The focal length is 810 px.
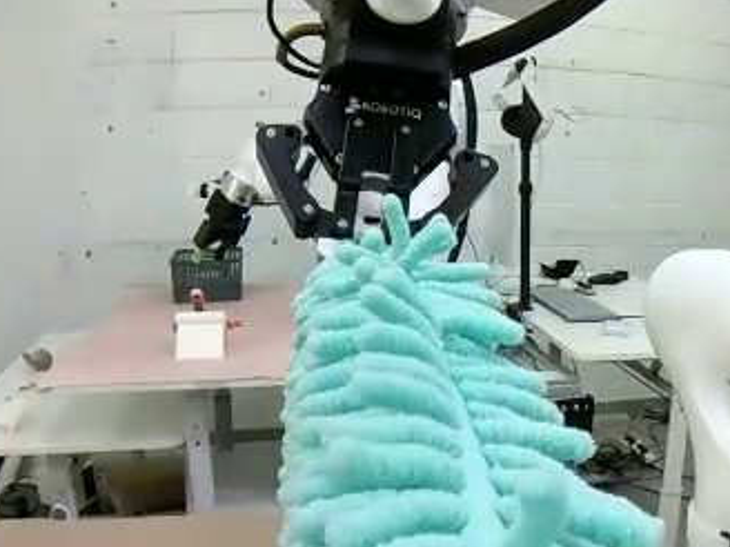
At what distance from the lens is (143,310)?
2.175 meters

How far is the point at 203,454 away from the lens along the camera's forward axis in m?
1.679

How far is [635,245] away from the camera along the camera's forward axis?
3531 mm

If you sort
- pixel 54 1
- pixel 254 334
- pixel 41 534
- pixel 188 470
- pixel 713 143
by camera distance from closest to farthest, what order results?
pixel 41 534, pixel 188 470, pixel 254 334, pixel 54 1, pixel 713 143

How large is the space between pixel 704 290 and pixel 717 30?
3396 mm

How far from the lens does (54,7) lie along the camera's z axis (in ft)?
9.815

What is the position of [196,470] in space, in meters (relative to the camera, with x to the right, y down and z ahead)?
(-0.365, 0.415, 1.671)

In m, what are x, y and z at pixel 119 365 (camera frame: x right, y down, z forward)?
(-0.511, 0.182, 1.612)

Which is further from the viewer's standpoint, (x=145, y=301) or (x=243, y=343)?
(x=145, y=301)

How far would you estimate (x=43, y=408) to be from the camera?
179.1 centimetres

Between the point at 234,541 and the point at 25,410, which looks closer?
the point at 234,541

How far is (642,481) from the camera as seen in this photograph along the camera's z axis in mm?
2681

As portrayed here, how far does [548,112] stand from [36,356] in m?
2.317

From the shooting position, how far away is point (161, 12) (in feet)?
10.068

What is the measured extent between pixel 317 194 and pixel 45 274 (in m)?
2.967

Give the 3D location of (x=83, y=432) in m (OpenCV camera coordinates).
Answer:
(-0.619, 0.334, 1.664)

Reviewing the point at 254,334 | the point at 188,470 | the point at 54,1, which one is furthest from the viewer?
the point at 54,1

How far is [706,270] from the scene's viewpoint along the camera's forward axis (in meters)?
0.620

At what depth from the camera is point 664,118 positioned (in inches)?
137.11

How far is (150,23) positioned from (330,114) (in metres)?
2.927

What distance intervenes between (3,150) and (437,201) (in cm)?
303.6

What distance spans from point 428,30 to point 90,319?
9.883ft

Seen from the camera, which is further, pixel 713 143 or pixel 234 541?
pixel 713 143
